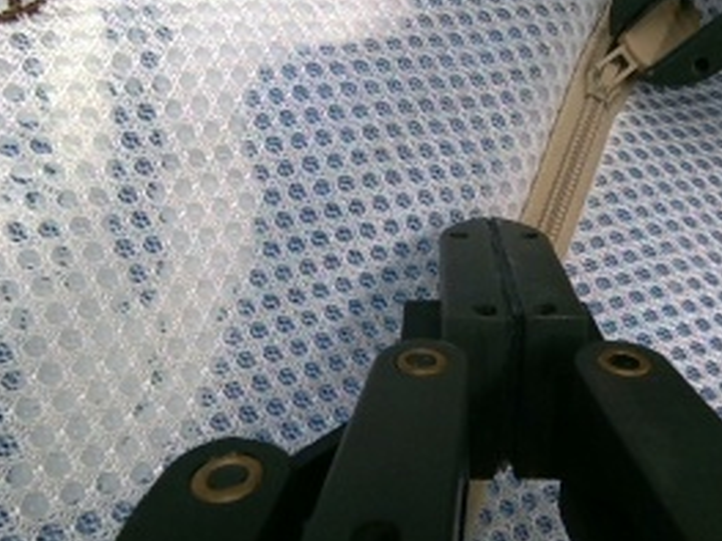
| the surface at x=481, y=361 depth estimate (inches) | 2.9 |
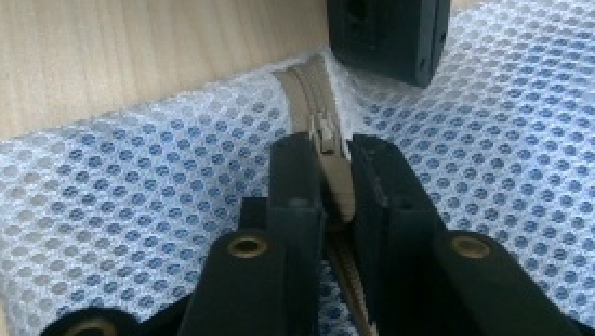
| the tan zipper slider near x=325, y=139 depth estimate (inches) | 3.9 |
